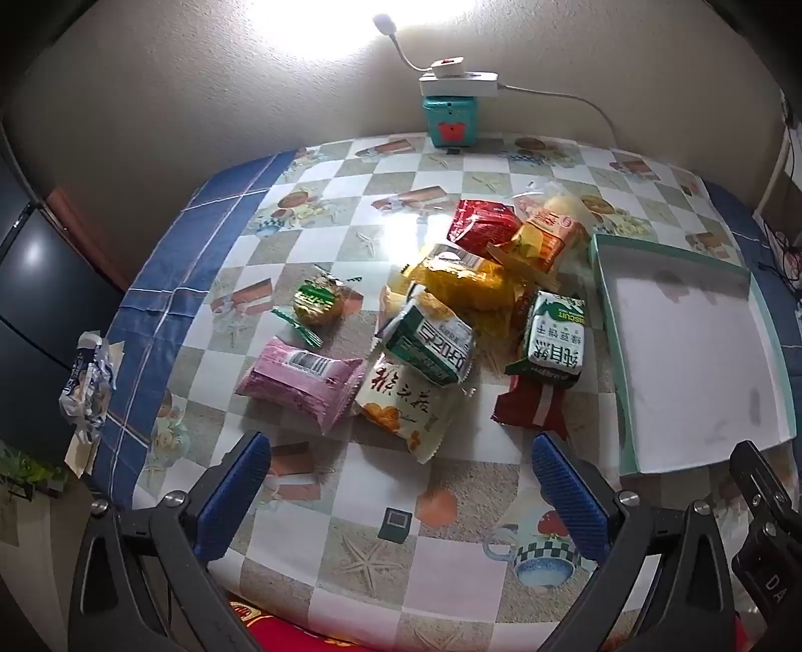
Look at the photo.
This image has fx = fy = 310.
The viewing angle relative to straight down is 33°.
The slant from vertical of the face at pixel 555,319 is 84°.
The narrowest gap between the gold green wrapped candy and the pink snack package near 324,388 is 32 mm.
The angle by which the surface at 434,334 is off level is 43°.
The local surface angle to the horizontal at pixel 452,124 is 82°.
